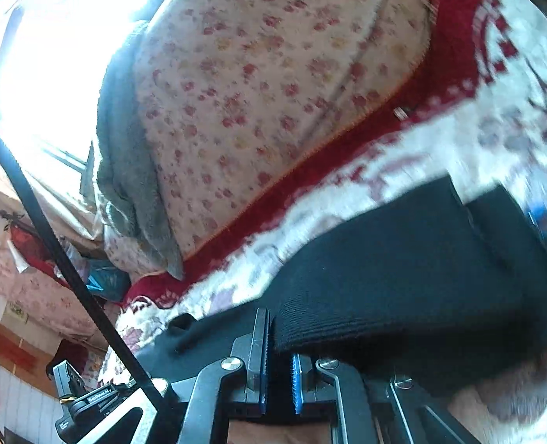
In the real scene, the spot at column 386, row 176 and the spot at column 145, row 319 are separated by 0.765 metres, point to point.
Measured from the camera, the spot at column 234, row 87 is 0.419 metres away.
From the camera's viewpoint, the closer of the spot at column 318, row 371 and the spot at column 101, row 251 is the spot at column 318, row 371.
